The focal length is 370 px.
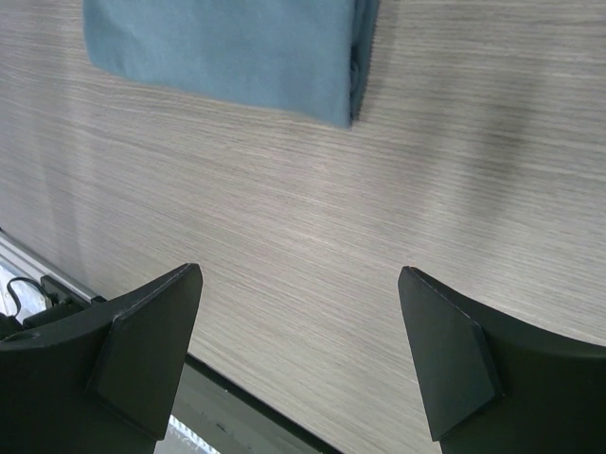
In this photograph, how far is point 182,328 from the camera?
0.127m

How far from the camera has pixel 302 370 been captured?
33.4 cm

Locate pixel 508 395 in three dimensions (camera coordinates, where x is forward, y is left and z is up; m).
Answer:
(0.069, -0.038, -0.032)

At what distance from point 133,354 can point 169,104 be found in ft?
0.938

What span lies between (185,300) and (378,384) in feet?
0.704

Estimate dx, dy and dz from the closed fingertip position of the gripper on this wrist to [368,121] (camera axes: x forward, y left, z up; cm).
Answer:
(8.5, -4.3, 8.4)

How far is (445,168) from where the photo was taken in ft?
0.714

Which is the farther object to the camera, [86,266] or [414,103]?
[86,266]

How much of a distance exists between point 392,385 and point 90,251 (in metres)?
0.416

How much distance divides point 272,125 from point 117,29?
0.489ft

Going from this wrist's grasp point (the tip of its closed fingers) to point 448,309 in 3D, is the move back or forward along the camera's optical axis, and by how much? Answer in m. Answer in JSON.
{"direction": "back", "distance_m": 0.052}

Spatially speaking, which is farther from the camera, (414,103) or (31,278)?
(31,278)

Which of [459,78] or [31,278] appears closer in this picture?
[459,78]

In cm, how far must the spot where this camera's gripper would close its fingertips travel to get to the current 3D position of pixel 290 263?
15.6

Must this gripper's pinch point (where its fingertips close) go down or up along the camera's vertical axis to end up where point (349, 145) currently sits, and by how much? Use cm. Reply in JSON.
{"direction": "up", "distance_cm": 7.2}

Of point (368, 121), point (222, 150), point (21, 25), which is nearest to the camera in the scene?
point (368, 121)

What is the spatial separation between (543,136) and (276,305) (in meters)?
0.234

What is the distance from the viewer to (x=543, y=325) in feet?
0.700

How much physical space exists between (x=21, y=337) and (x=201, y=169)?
0.886 ft

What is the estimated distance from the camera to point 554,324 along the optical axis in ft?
0.688

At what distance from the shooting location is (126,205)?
41.0 centimetres

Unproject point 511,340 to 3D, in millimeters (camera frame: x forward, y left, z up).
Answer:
(71, -40, -22)

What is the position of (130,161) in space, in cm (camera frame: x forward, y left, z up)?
(38.2, 18.1, 6.8)

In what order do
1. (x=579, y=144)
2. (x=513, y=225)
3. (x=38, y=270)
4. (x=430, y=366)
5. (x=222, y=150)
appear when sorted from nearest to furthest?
(x=430, y=366) → (x=579, y=144) → (x=513, y=225) → (x=222, y=150) → (x=38, y=270)

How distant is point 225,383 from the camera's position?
1.340 feet

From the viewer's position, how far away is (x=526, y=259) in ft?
0.682

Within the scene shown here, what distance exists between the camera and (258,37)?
0.248 m
